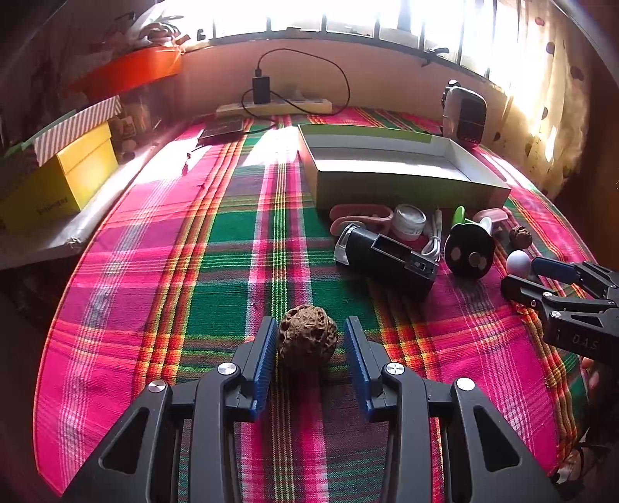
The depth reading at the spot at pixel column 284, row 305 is 5.4 inches.
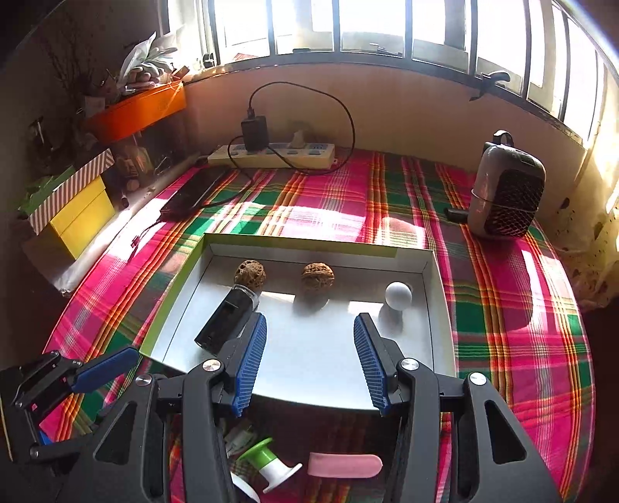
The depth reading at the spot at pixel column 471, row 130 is 14.0 inches.
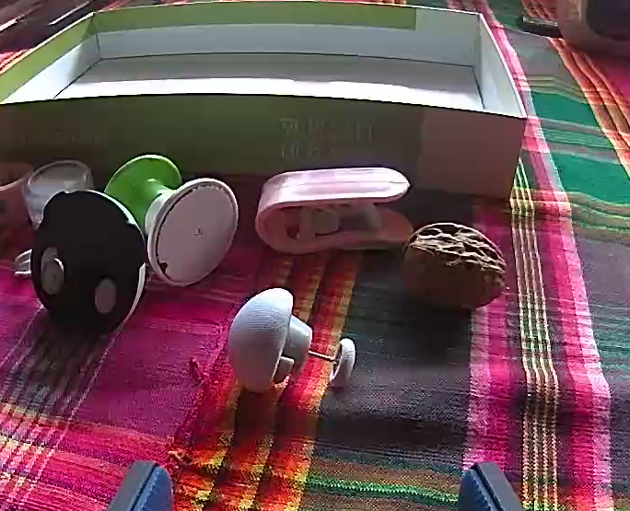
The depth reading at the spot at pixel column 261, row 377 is 5.2 inches.
